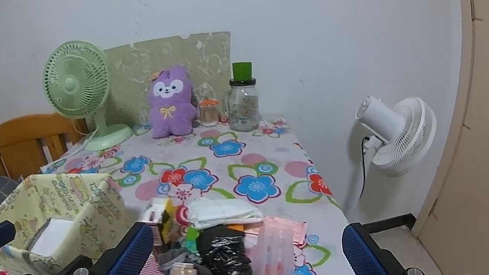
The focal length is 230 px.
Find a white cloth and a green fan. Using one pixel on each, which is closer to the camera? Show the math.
White cloth: pixel (206, 212), depth ≈ 27.0 cm
Green fan: pixel (76, 81), depth ≈ 42.9 cm
Comparison: 27.0 < 42.9
Closer to the camera: white cloth
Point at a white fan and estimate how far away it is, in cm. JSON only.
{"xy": [402, 130], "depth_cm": 58.7}
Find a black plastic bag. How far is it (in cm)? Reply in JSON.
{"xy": [221, 246], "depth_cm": 22.3}
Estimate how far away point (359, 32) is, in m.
0.632
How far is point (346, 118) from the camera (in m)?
0.781
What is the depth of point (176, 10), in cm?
57.1
